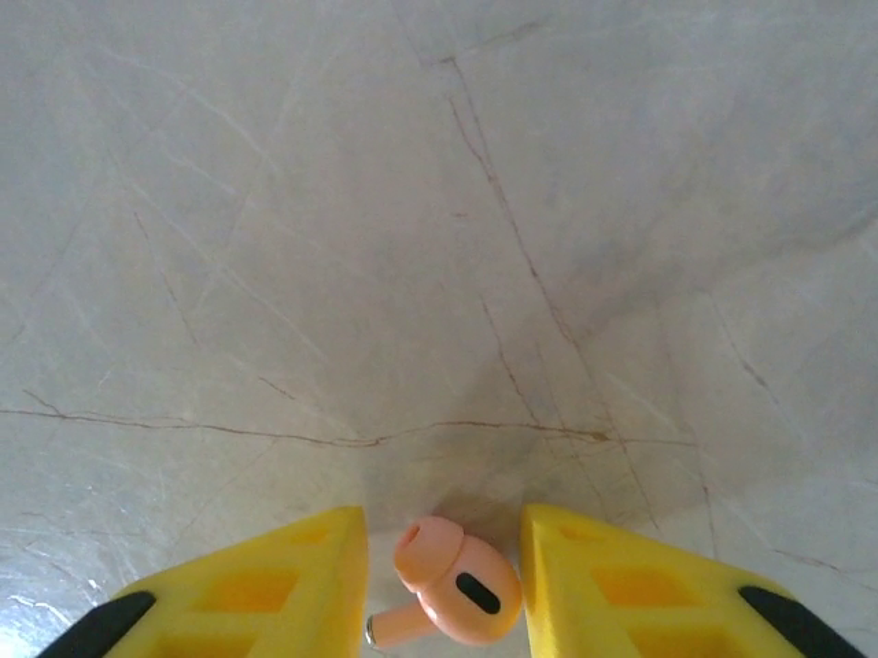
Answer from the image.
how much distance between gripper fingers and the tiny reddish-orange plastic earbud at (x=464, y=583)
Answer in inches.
0.4in
